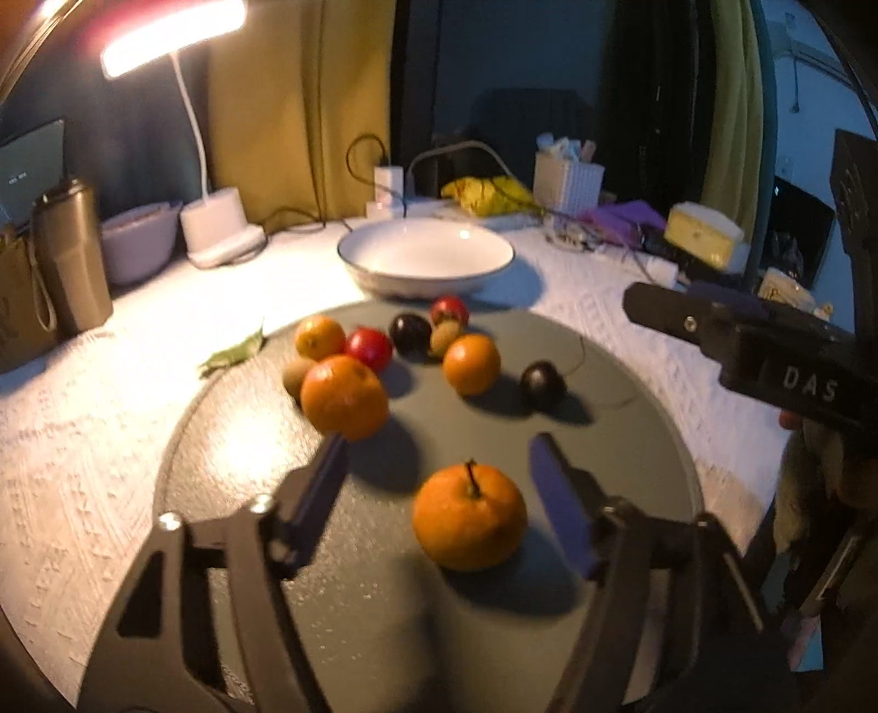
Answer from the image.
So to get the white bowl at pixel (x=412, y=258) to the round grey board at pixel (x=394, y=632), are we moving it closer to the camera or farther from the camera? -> closer
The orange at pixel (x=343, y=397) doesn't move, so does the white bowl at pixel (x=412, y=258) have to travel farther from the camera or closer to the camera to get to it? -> closer
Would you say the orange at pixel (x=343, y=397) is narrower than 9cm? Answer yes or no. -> yes
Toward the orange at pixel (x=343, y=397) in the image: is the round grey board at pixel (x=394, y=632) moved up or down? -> up
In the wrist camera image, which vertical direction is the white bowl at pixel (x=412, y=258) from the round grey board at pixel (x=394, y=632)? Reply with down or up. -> up
